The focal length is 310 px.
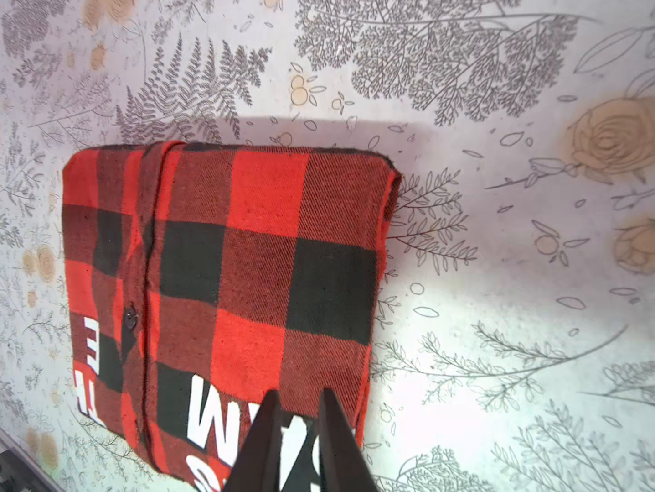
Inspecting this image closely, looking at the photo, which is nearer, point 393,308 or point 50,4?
point 393,308

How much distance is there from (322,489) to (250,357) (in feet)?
0.258

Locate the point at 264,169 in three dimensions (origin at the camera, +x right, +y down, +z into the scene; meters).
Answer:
(-0.032, -0.036, 0.149)

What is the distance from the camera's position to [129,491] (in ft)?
0.899

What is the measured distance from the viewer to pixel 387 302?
0.166 meters

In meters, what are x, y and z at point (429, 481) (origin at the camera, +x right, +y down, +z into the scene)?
(0.051, 0.111, 0.166)

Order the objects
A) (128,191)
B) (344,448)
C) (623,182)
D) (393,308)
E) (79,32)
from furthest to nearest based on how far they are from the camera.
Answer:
(79,32), (128,191), (393,308), (623,182), (344,448)

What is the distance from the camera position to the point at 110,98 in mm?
245

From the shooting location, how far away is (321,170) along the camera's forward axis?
14.2 cm

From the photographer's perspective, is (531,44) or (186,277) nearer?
(531,44)

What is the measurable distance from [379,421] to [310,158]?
0.135 metres

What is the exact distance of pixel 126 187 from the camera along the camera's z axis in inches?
7.33

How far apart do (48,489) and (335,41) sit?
501 mm

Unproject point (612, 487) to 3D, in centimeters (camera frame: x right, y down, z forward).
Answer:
(11.2, 8.9, 13.7)

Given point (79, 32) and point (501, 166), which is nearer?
point (501, 166)

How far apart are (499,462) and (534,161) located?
0.127 meters

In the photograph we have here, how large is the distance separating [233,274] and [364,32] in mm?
136

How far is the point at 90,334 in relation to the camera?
223mm

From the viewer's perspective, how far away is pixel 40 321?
1.054 feet

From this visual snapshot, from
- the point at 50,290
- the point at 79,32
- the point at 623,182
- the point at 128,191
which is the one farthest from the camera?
the point at 50,290

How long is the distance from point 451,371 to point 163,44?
0.276m

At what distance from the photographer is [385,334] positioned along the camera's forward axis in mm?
168

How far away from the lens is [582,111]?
0.423ft
